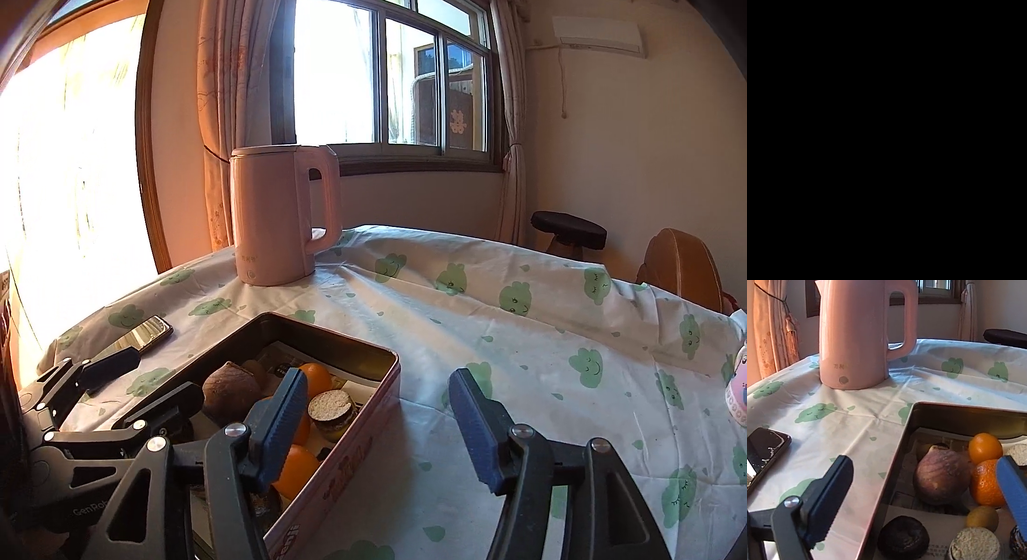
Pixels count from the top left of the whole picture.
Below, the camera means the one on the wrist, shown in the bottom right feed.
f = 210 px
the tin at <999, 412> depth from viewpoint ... 8.4in
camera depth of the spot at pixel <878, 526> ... 5.4in
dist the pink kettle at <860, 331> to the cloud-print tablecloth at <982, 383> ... 9.4in
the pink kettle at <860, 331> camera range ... 13.2in
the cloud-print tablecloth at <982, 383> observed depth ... 14.1in
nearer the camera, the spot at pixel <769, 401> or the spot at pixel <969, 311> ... the spot at pixel <769, 401>
